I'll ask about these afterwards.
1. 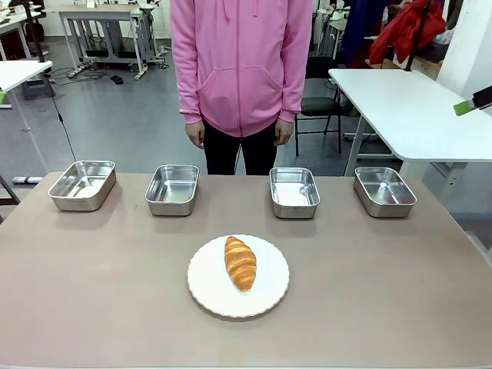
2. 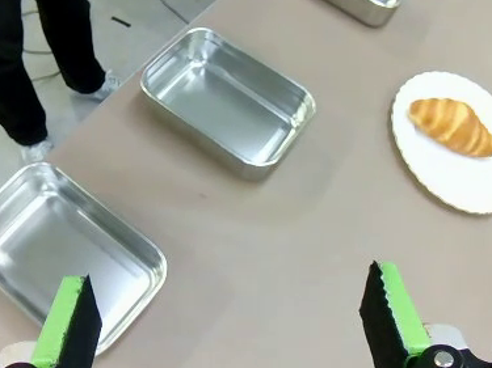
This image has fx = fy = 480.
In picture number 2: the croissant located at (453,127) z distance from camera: 585 mm.
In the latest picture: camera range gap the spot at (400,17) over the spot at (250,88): 131 mm.
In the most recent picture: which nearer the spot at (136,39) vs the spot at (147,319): The spot at (147,319).
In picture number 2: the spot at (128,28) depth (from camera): 1763 mm.
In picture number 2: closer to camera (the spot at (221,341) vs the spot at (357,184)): The spot at (221,341).
